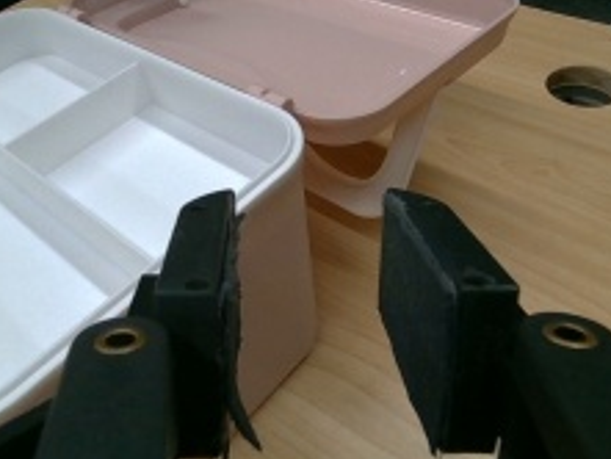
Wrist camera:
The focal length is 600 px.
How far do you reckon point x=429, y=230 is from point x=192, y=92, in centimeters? 19.4 cm
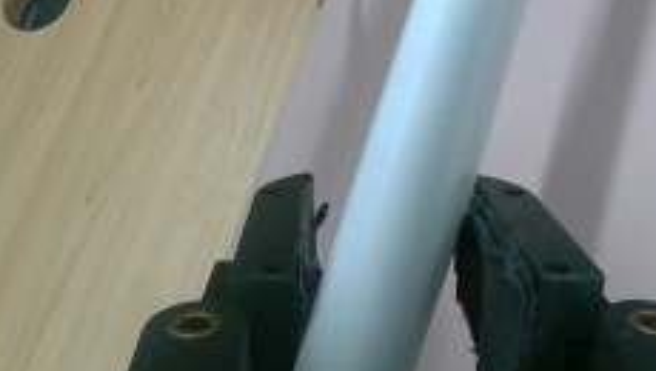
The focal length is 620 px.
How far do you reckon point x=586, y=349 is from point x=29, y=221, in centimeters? 35.8 cm
